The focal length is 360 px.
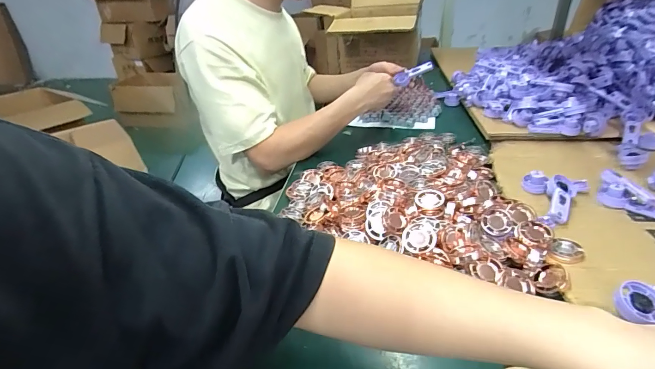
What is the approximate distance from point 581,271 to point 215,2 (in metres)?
0.745

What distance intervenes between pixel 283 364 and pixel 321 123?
1.538 ft

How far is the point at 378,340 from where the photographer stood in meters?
0.277

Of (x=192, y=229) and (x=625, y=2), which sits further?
(x=625, y=2)

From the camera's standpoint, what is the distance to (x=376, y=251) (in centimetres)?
29.3

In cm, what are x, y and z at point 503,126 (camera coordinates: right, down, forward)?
(37.9, -12.6, 74.5)

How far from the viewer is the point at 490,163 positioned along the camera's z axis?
62.9cm

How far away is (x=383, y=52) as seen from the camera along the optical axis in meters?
1.233

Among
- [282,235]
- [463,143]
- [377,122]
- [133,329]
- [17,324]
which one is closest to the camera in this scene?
[17,324]

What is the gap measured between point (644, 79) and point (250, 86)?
0.828 m

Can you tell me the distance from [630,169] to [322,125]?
0.544 meters

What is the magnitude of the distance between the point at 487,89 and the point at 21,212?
0.894 meters

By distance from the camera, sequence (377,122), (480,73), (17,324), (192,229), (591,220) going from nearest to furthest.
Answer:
(17,324)
(192,229)
(591,220)
(377,122)
(480,73)

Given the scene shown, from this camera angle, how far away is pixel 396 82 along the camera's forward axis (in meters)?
0.842

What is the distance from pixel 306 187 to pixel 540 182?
1.235ft

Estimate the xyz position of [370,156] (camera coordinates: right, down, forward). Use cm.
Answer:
(8.3, -5.4, 67.0)

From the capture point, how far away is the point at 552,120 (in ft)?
2.293

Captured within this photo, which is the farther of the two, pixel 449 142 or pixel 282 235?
pixel 449 142

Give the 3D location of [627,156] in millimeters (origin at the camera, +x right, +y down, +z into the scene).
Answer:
(500, -46, 567)

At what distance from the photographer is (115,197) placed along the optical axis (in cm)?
22.1

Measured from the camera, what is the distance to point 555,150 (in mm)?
678

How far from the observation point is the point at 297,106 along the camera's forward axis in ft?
2.959

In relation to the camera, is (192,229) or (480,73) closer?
(192,229)
